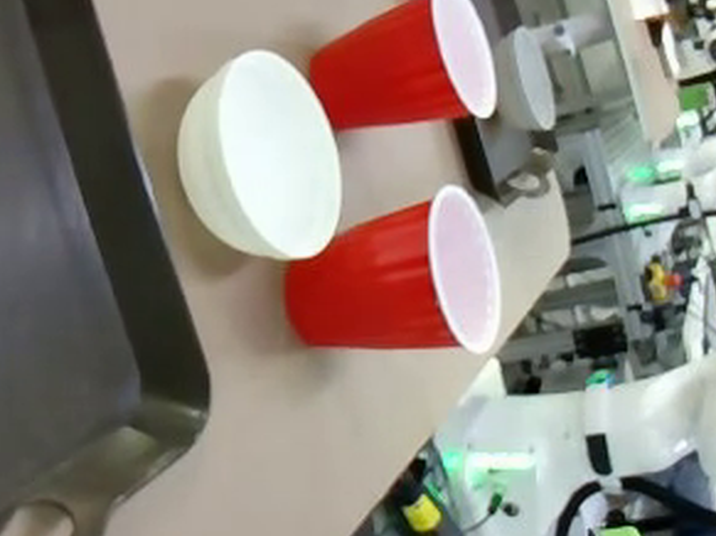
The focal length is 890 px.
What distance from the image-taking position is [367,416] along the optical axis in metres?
0.597

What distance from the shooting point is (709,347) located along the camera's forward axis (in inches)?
109.46

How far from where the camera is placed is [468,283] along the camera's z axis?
0.542 m

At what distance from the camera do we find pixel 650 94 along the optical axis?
2485 millimetres

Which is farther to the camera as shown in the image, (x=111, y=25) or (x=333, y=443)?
(x=333, y=443)

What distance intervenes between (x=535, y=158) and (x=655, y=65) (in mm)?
1815

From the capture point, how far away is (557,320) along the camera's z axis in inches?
115.51

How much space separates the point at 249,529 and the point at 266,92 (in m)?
0.234

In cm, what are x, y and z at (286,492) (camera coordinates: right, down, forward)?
(-4.0, 12.8, 49.6)

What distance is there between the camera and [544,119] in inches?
36.86

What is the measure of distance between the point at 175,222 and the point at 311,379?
14.5 centimetres

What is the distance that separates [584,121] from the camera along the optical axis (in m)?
2.704

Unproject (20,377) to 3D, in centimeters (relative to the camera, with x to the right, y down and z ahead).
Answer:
(-13.6, 4.5, 34.2)

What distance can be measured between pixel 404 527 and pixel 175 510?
54.5 cm

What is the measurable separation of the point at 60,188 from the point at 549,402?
798mm

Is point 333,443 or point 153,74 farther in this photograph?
point 333,443

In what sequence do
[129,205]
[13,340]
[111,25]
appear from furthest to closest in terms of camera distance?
1. [111,25]
2. [129,205]
3. [13,340]

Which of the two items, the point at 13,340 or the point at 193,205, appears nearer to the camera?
the point at 13,340

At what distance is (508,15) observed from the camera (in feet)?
3.603

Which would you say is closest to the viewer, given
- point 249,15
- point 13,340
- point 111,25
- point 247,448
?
point 13,340

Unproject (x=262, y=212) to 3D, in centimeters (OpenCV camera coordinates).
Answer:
(-4.7, -2.7, 44.0)

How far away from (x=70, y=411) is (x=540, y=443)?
75.4cm

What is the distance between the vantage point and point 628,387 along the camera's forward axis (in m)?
1.029
